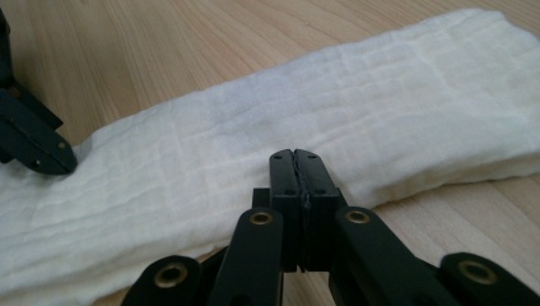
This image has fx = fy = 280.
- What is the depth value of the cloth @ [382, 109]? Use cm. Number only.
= 10.9
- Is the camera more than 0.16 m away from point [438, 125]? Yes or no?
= No
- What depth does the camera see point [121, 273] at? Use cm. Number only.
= 9.2
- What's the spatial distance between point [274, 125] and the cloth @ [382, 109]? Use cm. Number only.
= 4.3
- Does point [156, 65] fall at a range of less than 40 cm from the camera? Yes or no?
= Yes
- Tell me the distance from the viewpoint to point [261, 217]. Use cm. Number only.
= 7.1
